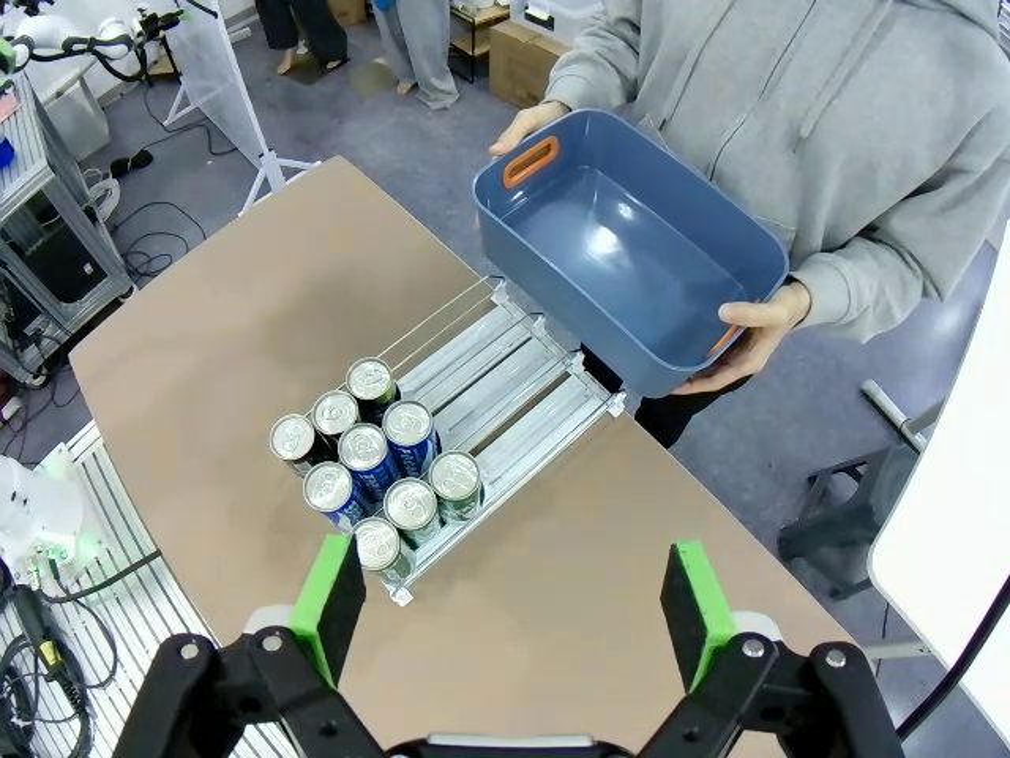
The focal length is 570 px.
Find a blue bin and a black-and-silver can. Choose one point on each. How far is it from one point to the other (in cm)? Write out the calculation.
Blue bin: pixel (633, 251), depth ~ 59.6 cm
Black-and-silver can: pixel (412, 506), depth ~ 54.3 cm
Offset across the image ~ 35.1 cm
Depth offset = 59.6 - 54.3 = 5.3 cm
Total distance = sqrt(offset across the image**2 + depth offset**2) = sqrt(35.1**2 + 5.3**2) = 35.5 cm
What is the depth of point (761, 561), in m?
0.67
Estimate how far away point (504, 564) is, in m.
0.66
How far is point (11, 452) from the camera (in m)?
1.52
